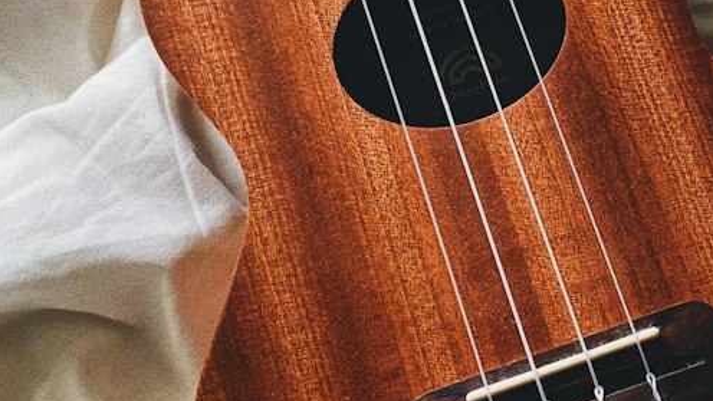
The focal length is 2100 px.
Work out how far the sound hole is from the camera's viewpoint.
roughly 21.6 inches

